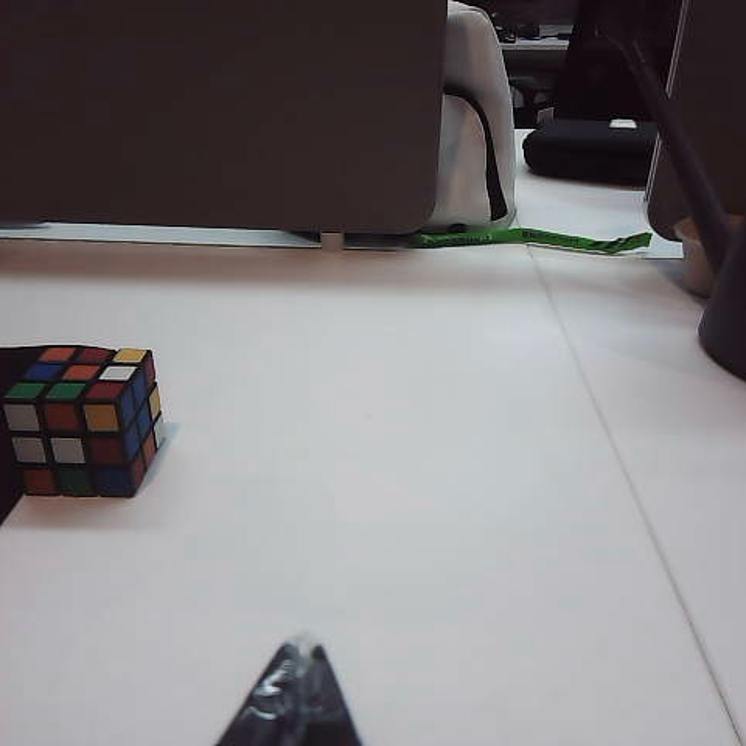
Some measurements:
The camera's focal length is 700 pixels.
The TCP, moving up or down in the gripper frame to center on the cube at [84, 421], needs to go 12.0 centimetres down.
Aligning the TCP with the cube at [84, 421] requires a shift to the left.
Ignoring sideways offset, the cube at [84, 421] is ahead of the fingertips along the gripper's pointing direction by 21.7 centimetres.
